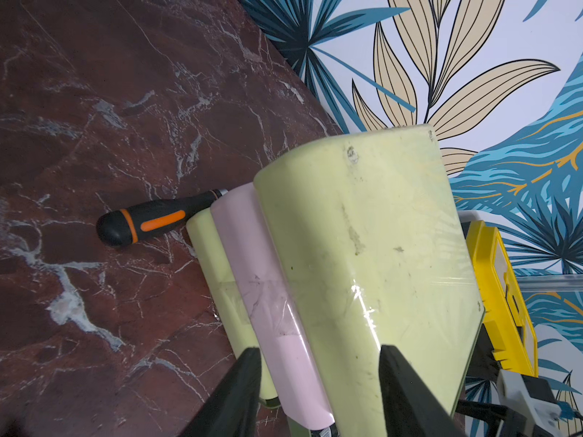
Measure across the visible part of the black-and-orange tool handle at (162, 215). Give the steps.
Real size ≈ 3.2 cm
Edges: (158, 199), (167, 231)
Size in pixels = √((167 - 158)² + (231 - 199)²) = 33 px
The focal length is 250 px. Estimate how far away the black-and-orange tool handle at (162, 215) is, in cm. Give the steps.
Distance = focal length × real size / size in pixels = 250 × 3.2 / 33 = 24.2 cm
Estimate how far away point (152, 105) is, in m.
0.290
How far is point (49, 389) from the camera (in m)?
0.197
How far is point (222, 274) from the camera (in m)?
0.241
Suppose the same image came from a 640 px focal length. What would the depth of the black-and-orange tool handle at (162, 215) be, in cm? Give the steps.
Distance = focal length × real size / size in pixels = 640 × 3.2 / 33 = 62.1 cm
